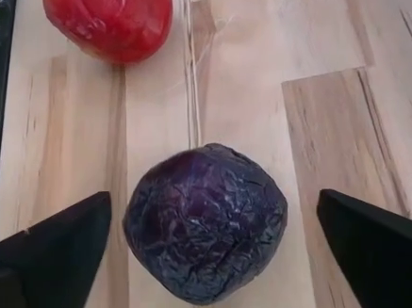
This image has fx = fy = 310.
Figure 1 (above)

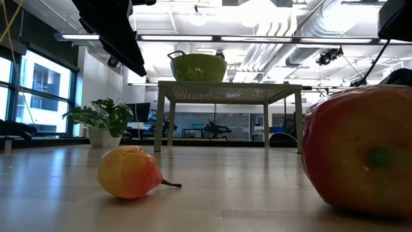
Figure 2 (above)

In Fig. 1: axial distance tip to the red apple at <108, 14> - 0.057 m
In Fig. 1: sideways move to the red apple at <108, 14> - Left by 0.049 m
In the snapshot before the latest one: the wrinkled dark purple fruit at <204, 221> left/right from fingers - Left by 0.007 m
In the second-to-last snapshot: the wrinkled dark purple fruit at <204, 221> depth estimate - 0.097 m
